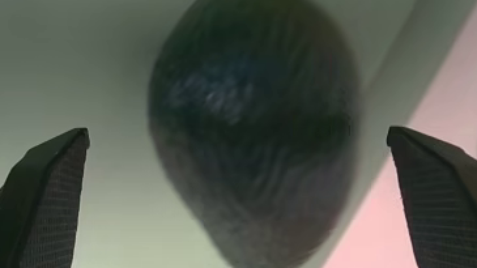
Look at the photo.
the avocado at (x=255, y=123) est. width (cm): 6
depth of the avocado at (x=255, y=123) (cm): 13
